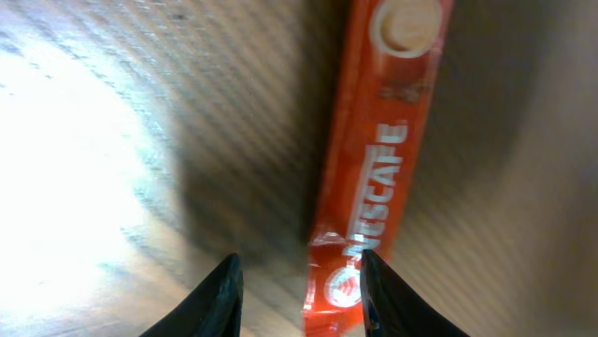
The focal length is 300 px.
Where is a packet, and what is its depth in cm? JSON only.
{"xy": [397, 27], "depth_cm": 7.7}
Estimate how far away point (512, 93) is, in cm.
11.0
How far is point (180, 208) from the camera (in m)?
0.090
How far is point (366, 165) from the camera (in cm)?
9.0
